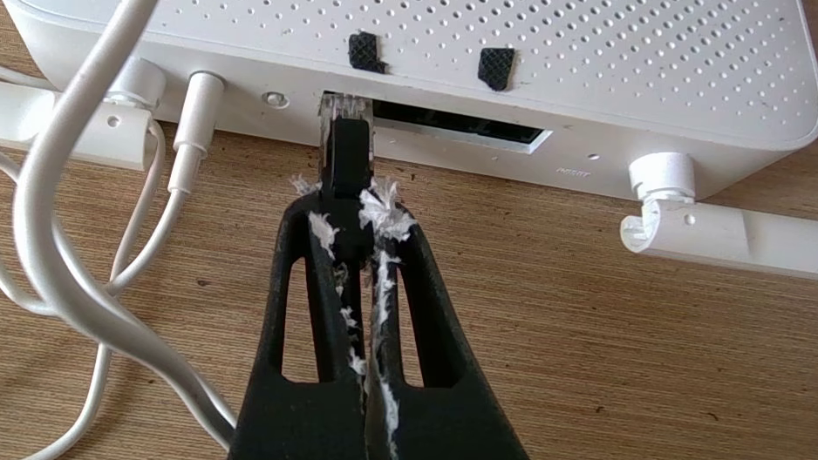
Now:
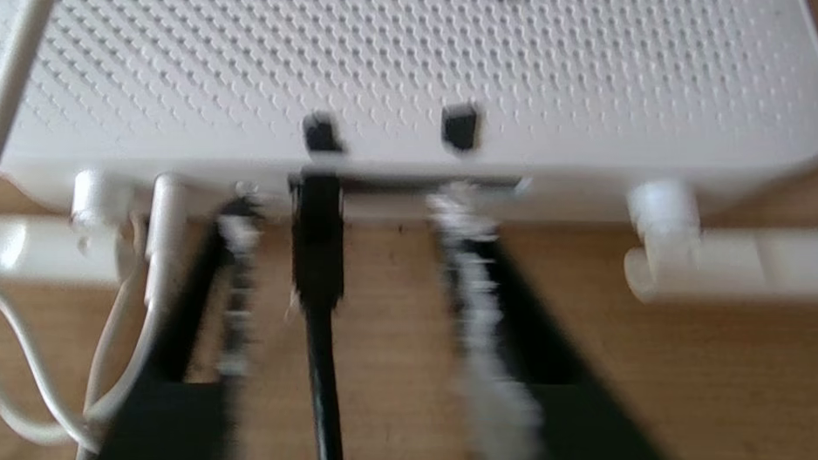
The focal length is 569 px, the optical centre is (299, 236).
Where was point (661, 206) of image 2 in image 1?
[664, 175]
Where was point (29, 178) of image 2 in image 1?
[58, 57]
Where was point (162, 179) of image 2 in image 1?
[199, 76]
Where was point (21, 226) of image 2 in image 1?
[47, 95]
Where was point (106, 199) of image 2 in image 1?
[140, 85]
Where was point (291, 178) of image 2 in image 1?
[327, 95]
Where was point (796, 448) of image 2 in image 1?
[749, 417]
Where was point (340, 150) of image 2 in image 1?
[381, 71]
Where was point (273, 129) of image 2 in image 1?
[319, 41]
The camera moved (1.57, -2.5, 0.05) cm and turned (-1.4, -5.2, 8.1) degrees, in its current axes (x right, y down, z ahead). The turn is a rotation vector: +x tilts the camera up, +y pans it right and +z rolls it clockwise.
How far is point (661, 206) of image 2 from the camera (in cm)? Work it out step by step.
In image 1: (664, 175)
Lens distortion: small
Without the rotation = (664, 175) rotated by (1.4, 5.2, -8.1) degrees = (729, 98)
Disparity in y = 98 - 206 = -108 px
Pixels from centre = 98 - 236 = -138 px
Depth = (focal length * move down - pixels from centre * move ahead) / disparity = (569 * (-2.5) - (-138) * 0.05) / (-108) = (-1422.5 - (-6.9)) / (-108) = -1415.6 / (-108) = 13.1 cm
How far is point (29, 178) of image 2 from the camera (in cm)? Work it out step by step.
In image 1: (58, 57)
Lens distortion: small
Without the rotation = (58, 57) rotated by (1.4, 5.2, -8.1) degrees = (92, 80)
Disparity in y = 80 - 178 = -98 px
Pixels from centre = 80 - 236 = -156 px
Depth = (focal length * move down - pixels from centre * move ahead) / disparity = (569 * (-2.5) - (-156) * 0.05) / (-98) = (-1422.5 - (-7.8)) / (-98) = -1414.7 / (-98) = 14.4 cm
